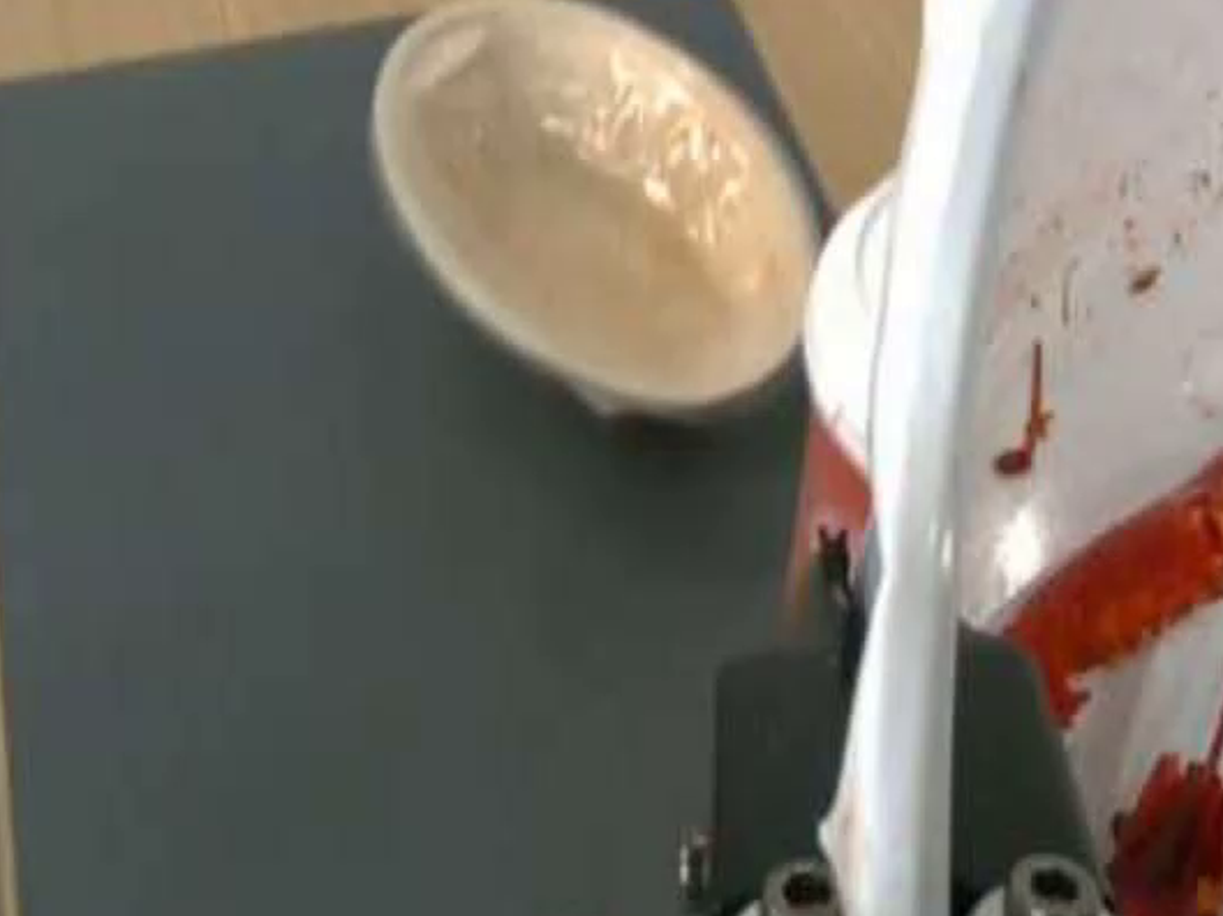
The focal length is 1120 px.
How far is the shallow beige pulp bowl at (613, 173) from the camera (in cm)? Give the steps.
True span ≈ 15.1 cm
Edges: (493, 334), (696, 64)
Span in the image = √((696 - 493)² + (334 - 64)²) = 338 px
Distance from the camera = focal length × true span / span in the image = 1120 × 15.1 / 338 = 50.0 cm
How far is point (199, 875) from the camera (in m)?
0.40
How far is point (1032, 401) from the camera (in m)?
0.16
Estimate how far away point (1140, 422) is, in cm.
16.2
